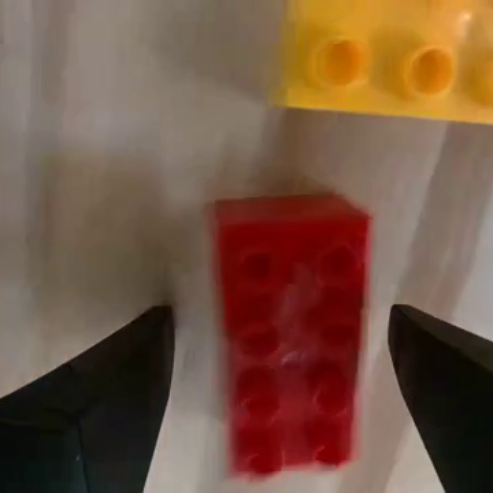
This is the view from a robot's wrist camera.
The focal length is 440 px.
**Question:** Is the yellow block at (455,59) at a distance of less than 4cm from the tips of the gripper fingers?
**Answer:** no

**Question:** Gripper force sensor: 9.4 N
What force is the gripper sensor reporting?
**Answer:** 9.4 N

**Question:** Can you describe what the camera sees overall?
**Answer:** A red toy brick with round studs lies between two black gripper fingers on a pale surface. Part of a yellow studded brick shows at the top right. The image is blurry, with soft shadows on the surface.

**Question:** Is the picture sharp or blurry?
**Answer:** Blurry

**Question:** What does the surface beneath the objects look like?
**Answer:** It is a pale, greyish-beige surface with soft streaks across it.

